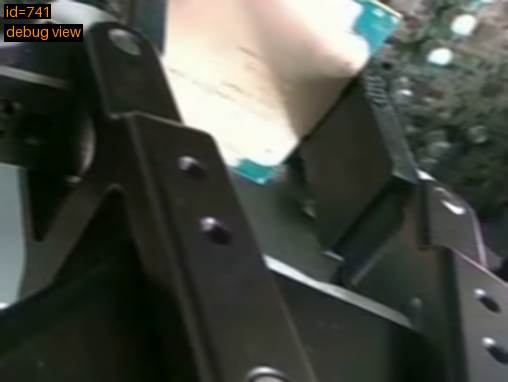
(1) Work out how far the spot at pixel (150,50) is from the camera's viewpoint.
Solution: 11.3 cm
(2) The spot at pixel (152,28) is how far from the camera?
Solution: 12.3 cm
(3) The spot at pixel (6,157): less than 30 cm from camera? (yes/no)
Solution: yes
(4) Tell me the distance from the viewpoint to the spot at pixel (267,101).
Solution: 15.9 cm
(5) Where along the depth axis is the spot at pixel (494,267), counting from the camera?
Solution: 12.7 cm
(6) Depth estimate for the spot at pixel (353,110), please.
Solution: 15.3 cm
